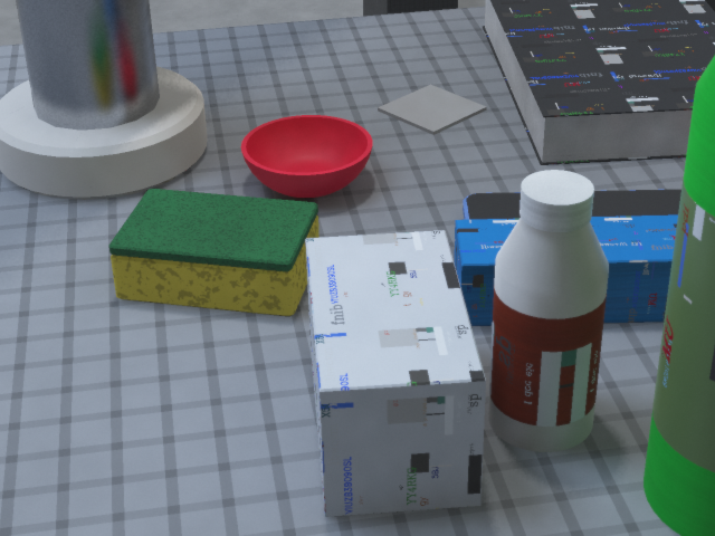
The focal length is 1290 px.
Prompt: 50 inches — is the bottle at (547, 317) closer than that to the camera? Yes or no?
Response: yes

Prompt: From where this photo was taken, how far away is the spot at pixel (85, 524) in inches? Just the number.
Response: 21.5

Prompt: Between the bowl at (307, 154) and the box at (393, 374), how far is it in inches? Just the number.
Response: 12.6

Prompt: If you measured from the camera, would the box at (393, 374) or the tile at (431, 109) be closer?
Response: box

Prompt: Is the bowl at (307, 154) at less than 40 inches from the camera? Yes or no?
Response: yes

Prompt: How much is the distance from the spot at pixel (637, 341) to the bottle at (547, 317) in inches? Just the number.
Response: 5.0

